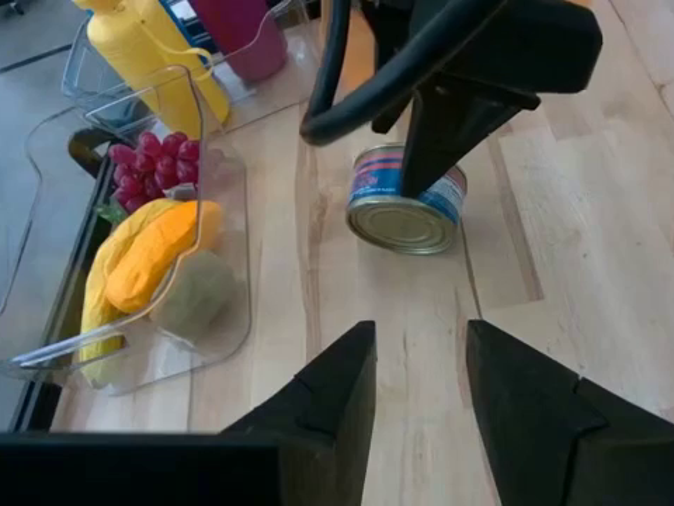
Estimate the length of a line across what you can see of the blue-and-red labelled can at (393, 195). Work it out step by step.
Physical span ≈ 7.3 cm
Edges: (353, 186), (459, 212)
Apparent span = √((459 - 353)² + (212 - 186)²) = 109 px
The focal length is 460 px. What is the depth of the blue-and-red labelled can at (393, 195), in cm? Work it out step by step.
Depth = focal length · physical span / apparent span = 460 · 7.3 / 109 = 30.8 cm
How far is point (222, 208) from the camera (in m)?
0.44
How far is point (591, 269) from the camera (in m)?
0.31
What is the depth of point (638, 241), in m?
0.31
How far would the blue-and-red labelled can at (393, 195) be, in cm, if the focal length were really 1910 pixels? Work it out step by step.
Depth = focal length · physical span / apparent span = 1910 · 7.3 / 109 = 127.9 cm
